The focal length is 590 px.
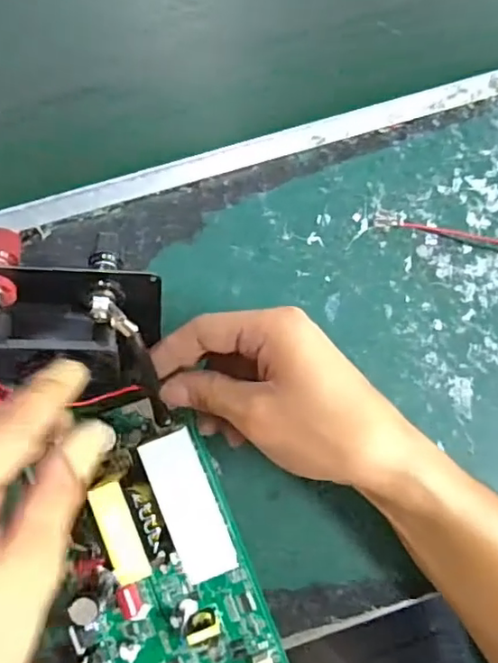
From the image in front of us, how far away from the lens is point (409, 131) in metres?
0.367

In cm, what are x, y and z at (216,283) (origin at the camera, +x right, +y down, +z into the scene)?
(-1.9, -2.8, 34.5)

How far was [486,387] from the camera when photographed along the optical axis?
34.2 centimetres

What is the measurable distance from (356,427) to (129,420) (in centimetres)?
13.2

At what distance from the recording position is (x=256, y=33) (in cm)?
163.9

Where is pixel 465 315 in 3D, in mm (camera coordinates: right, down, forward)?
(130, -9, 348)

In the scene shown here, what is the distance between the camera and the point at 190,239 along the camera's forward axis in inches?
13.73

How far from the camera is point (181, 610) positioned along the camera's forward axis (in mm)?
312

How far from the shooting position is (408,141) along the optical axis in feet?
1.196

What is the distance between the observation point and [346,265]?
1.148 ft

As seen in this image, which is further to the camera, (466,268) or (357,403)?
(466,268)

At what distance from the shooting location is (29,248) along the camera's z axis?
1.145ft

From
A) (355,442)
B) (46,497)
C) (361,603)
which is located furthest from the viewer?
(361,603)

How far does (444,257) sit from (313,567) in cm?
19.8

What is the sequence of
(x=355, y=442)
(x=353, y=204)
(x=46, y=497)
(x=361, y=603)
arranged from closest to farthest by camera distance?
(x=46, y=497)
(x=355, y=442)
(x=361, y=603)
(x=353, y=204)

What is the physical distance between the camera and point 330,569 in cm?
32.4

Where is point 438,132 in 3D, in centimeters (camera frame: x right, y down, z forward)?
(11.8, -12.3, 36.7)

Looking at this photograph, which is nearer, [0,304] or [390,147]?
[0,304]

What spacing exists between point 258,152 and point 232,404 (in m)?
0.168

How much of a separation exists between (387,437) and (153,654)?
18.0cm

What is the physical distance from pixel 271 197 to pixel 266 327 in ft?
0.391

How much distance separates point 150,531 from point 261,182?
0.210 m

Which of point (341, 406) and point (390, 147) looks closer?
point (341, 406)
